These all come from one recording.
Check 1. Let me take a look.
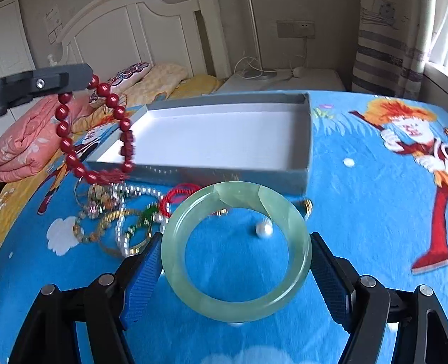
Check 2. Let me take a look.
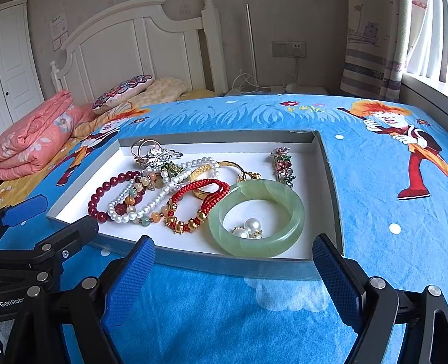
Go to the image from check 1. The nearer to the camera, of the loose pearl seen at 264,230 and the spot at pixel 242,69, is the loose pearl seen at 264,230.
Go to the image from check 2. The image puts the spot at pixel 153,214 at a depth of twenty centimetres.
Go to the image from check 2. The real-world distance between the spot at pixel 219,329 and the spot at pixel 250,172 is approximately fifteen centimetres.
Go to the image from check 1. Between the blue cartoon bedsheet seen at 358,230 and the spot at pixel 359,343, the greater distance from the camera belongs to the blue cartoon bedsheet seen at 358,230.
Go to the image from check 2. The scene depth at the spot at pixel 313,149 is twenty-four centimetres.
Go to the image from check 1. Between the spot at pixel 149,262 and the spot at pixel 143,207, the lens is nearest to the spot at pixel 149,262.
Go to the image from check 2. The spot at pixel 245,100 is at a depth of forty-six centimetres.
